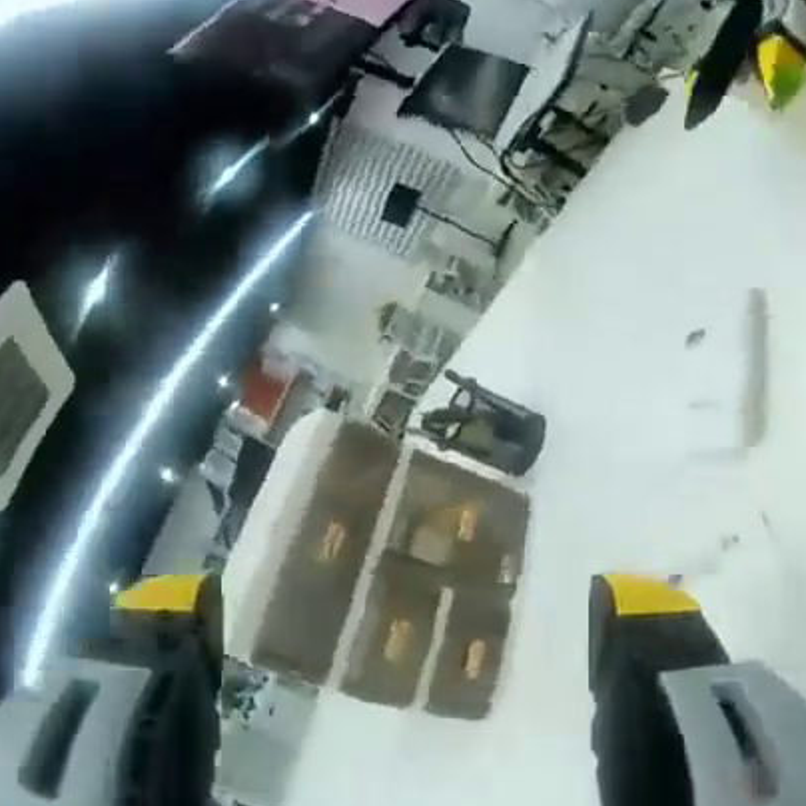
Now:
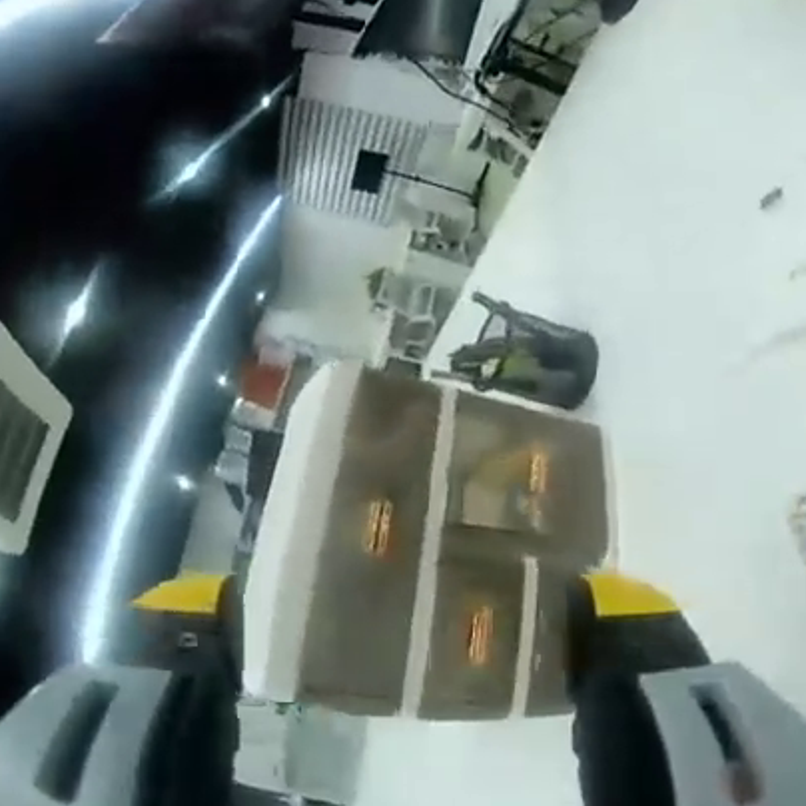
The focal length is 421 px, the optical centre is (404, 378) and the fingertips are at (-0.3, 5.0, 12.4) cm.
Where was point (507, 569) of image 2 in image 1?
[428, 595]
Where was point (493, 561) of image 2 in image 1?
[418, 587]
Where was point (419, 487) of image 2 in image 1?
[369, 525]
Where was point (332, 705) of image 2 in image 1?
[275, 670]
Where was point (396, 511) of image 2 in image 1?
[350, 537]
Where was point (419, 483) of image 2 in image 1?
[370, 521]
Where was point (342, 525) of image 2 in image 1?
[305, 544]
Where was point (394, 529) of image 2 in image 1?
[343, 553]
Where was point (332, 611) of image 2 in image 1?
[288, 600]
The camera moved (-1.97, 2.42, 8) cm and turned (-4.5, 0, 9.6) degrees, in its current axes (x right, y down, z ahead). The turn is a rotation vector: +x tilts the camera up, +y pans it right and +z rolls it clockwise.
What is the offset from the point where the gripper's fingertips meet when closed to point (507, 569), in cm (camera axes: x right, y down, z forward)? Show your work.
Match in image 1: (428, 595)
Lens distortion: too large to triangulate
Depth by eye ≈ 24.5 cm
Right of the camera ≈ 6.6 cm
Down from the camera ≈ 12.2 cm
From the fingertips = (right, down, depth) − fingertips = (6.6, 12.2, 24.5) − (-0.3, 5.0, 12.4) = (6.9, 7.2, 12.1) cm
Would the fingertips close on that exact spot? no
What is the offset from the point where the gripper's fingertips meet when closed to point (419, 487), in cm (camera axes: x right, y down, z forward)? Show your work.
Match in image 1: (369, 525)
Lens distortion: too large to triangulate
Depth by eye ≈ 25.9 cm
Right of the camera ≈ 1.0 cm
Down from the camera ≈ 6.9 cm
From the fingertips = (right, down, depth) − fingertips = (1.0, 6.9, 25.9) − (-0.3, 5.0, 12.4) = (1.3, 1.9, 13.5) cm
Would the fingertips close on that exact spot? no
